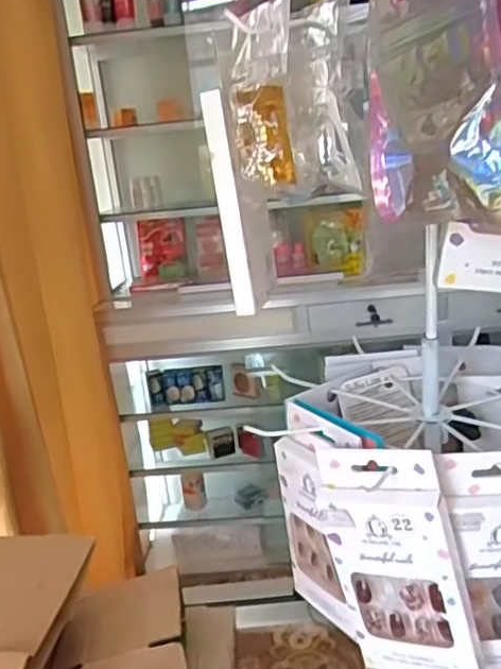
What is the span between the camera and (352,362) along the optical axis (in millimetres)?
469

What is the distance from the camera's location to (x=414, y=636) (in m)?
0.358

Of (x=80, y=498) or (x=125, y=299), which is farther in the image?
(x=125, y=299)

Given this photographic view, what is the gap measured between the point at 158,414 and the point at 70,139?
83.5 centimetres

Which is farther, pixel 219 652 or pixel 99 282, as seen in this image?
pixel 99 282

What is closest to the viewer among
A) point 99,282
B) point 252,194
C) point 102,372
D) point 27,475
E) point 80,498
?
point 252,194

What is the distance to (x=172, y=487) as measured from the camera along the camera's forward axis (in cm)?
228.5

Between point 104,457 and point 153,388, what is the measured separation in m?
0.294

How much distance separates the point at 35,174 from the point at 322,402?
1.189 metres

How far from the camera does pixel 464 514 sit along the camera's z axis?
0.339 m

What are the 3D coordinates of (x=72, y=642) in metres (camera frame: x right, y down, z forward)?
(-0.138, 0.238, 0.490)

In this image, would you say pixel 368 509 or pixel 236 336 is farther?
pixel 236 336

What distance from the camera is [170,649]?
46.5cm

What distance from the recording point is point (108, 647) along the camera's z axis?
476 millimetres

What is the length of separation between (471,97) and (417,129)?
2.8 centimetres

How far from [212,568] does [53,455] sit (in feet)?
2.641

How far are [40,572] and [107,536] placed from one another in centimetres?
129.4

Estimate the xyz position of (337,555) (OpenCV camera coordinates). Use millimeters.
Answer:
(49, 125, 361)

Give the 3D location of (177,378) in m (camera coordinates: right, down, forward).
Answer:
(-0.214, 0.131, 1.917)

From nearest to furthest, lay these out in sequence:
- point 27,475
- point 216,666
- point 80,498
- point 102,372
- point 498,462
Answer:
point 498,462
point 216,666
point 27,475
point 80,498
point 102,372

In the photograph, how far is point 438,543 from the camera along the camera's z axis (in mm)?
324

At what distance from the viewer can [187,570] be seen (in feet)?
6.796

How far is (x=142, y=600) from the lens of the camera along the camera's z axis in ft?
1.700
